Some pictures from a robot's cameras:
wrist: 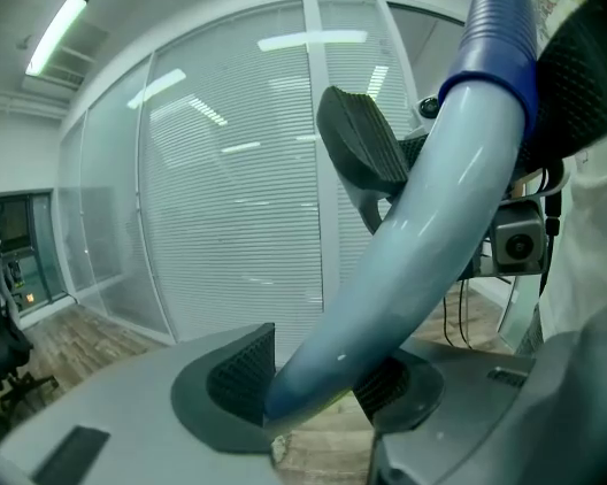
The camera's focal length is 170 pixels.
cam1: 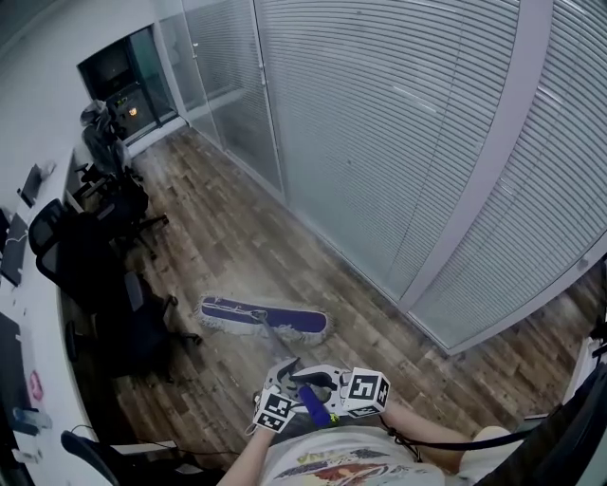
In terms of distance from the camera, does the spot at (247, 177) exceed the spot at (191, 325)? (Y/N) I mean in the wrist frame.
N
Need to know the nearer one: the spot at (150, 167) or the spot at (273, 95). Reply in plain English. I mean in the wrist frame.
The spot at (273, 95).
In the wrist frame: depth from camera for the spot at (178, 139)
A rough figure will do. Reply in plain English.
That's 81 centimeters.
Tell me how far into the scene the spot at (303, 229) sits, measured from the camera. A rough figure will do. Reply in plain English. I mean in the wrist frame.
It's roughly 83 centimeters from the lens.
